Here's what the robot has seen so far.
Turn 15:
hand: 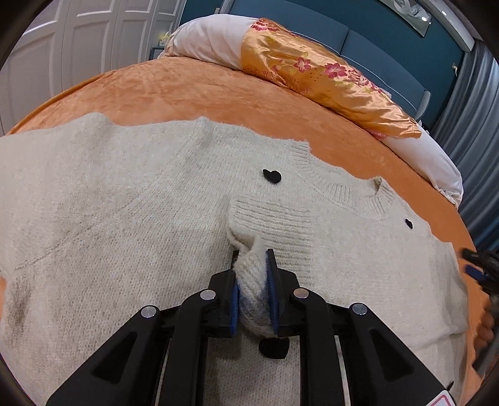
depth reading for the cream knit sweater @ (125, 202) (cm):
10.5
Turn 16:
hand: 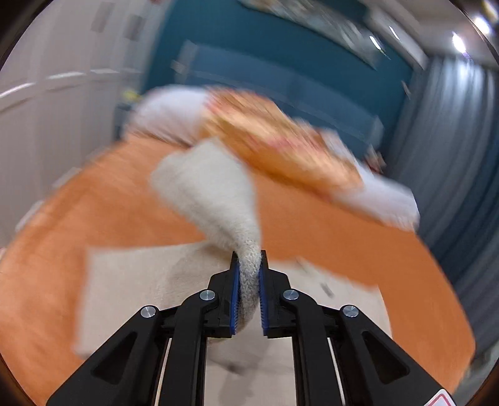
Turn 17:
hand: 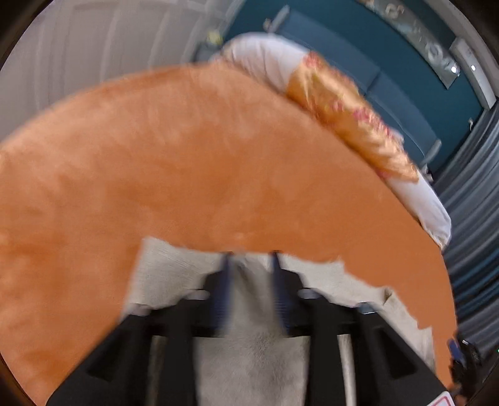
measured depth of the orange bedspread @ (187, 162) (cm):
22.7
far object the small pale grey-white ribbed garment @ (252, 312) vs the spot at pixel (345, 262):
spot at pixel (345, 262)
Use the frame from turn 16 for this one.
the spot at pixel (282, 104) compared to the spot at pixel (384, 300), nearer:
spot at pixel (384, 300)
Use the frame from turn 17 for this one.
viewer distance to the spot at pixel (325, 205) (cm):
32.4
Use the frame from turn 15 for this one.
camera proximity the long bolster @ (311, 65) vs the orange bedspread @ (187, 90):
orange bedspread
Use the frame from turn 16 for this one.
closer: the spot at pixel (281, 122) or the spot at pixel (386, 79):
spot at pixel (281, 122)
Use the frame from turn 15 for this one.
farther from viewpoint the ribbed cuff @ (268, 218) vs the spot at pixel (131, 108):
spot at pixel (131, 108)
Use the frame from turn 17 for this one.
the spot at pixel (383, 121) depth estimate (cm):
123.3
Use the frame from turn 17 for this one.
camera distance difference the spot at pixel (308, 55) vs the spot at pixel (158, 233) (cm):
44.5
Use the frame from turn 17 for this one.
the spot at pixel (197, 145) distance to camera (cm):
25.6
